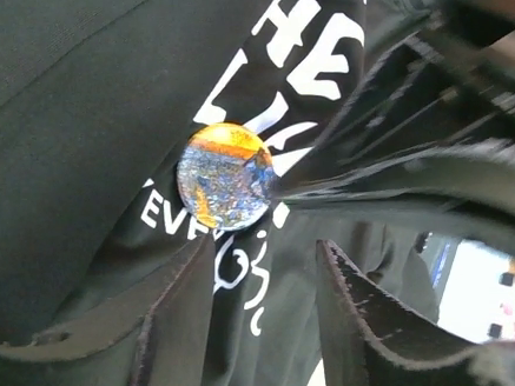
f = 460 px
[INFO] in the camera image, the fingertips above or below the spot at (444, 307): above
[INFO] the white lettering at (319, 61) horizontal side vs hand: right
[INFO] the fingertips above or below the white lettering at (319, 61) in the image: below
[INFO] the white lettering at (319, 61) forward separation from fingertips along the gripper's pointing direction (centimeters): 12
